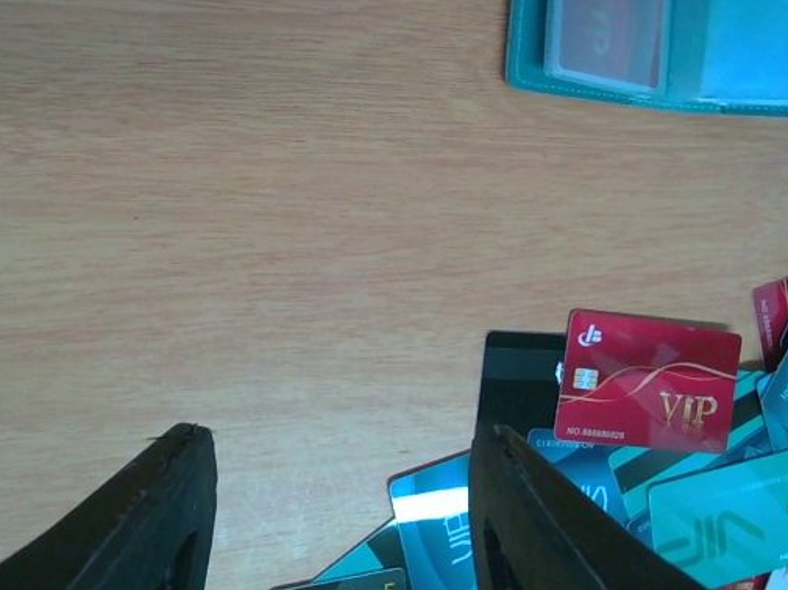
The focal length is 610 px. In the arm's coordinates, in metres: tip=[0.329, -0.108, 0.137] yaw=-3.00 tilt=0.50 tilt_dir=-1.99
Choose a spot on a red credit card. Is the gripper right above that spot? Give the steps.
Red credit card: pixel (646, 383)
Spot straight below the gripper: (242, 324)
Error right in the image ≈ 0.170 m
Error up in the image ≈ -0.030 m
Image right, in the arm's axes = (cos(yaw), sin(yaw)) = (cos(-3.00), sin(-3.00)) = (-0.990, -0.141)
Image up, in the arm's axes = (-sin(yaw), cos(yaw)) = (0.141, -0.990)
Move = error right × image right + error up × image up = 0.170 × (-0.990, -0.141) + (-0.030) × (0.141, -0.990) = (-0.173, 0.006) m
Goal = tip + move = (0.329, -0.108) + (-0.173, 0.006) = (0.156, -0.102) m
Length of the move = √((-0.173)² + 0.006²) = 0.173 m
Lined up (within 0.02 m)? 0.173 ≥ 0.02, so no
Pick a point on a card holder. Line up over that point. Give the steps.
Card holder: pixel (751, 31)
Spot straight below the gripper: (242, 324)
Error right in the image ≈ 0.195 m
Error up in the image ≈ 0.114 m
Image right, in the arm's axes = (cos(yaw), sin(yaw)) = (cos(-3.00), sin(-3.00)) = (-0.990, -0.141)
Image up, in the arm's axes = (-sin(yaw), cos(yaw)) = (0.141, -0.990)
Move = error right × image right + error up × image up = 0.195 × (-0.990, -0.141) + 0.114 × (0.141, -0.990) = (-0.177, -0.140) m
Goal = tip + move = (0.329, -0.108) + (-0.177, -0.140) = (0.152, -0.248) m
Length of the move = √((-0.177)² + (-0.140)²) = 0.226 m
Lined up already (within 0.02 m)? 0.226 ≥ 0.02, so no
